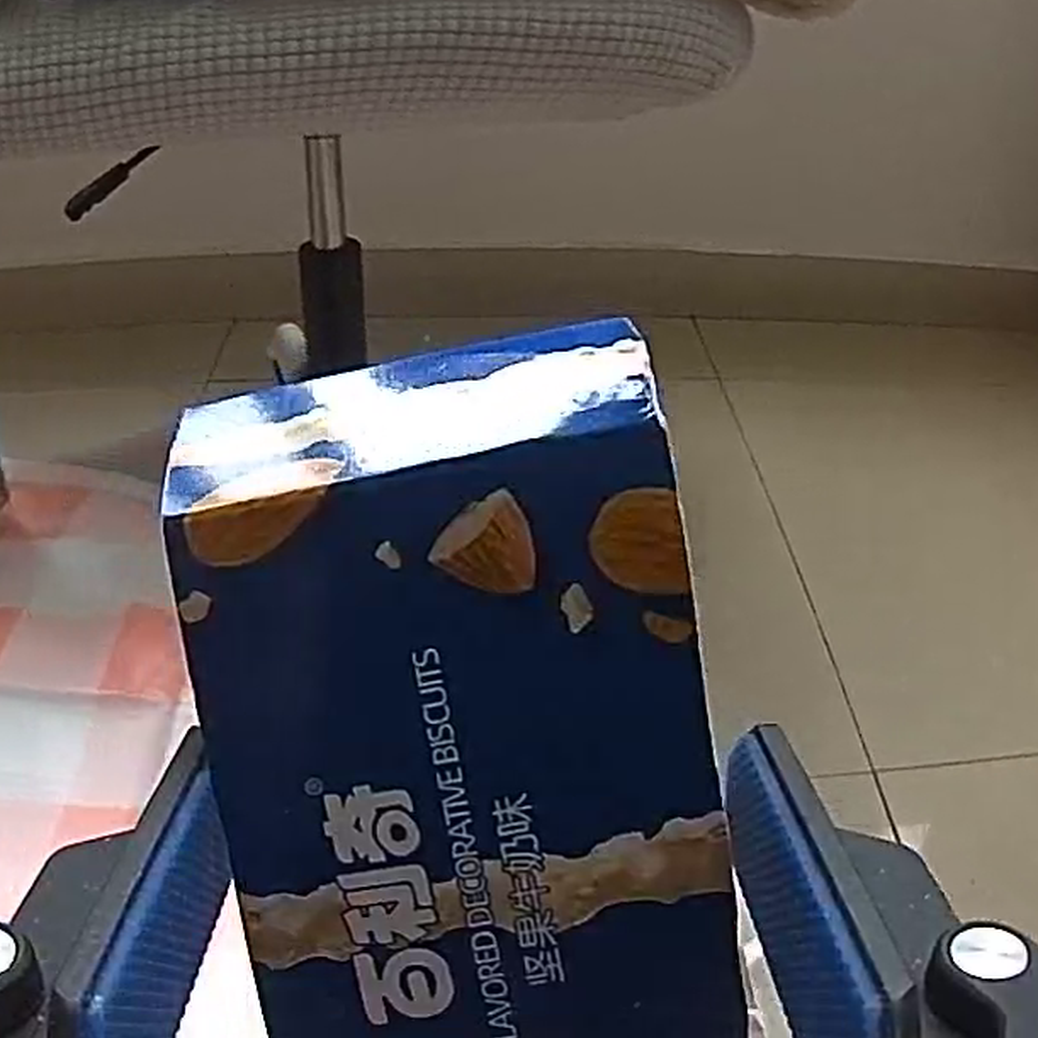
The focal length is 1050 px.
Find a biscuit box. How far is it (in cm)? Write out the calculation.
Location: (428, 568)
Edges: (227, 835), (711, 745)
Size in pixels = sqrt((711 - 227)**2 + (835 - 745)**2) = 492 px
Physical size ~ 5.2 cm
Depth = focal length * physical size / size in pixels = 1050 * 5.2 / 492 = 11.1 cm
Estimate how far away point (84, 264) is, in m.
1.287
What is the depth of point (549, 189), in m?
1.268
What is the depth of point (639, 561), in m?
0.107
